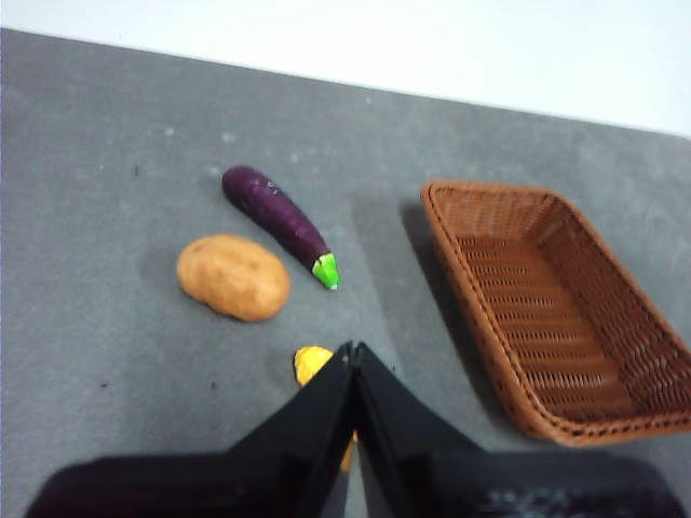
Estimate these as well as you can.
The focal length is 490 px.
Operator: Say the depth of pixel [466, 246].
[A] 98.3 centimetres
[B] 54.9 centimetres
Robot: [B]
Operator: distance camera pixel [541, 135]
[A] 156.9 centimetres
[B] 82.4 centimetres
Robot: [B]
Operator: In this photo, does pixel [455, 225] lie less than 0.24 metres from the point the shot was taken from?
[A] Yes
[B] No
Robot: [B]
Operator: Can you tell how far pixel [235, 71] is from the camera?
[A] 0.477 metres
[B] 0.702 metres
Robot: [B]
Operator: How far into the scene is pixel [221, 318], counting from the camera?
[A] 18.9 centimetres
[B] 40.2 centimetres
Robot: [B]
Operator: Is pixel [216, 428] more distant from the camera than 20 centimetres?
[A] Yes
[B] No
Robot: [A]
